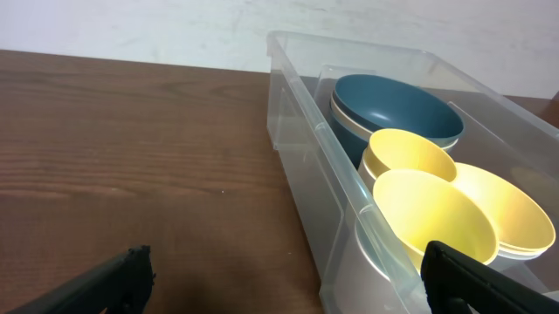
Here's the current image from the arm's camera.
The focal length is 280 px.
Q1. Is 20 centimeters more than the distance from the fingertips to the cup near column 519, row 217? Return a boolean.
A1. false

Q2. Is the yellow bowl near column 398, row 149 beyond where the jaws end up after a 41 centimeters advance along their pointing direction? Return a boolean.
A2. false

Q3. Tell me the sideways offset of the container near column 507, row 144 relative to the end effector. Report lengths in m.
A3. right by 0.258

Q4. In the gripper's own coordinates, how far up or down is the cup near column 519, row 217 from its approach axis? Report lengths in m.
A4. down by 0.103

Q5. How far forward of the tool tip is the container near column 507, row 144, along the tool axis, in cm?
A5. 22.3

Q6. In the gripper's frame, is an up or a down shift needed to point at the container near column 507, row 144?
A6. down

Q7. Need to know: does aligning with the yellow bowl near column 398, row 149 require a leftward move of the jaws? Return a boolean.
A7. false

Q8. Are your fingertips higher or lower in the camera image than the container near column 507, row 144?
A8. lower

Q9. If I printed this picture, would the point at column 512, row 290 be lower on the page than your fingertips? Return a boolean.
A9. true

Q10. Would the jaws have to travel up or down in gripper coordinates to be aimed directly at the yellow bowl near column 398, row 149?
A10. down

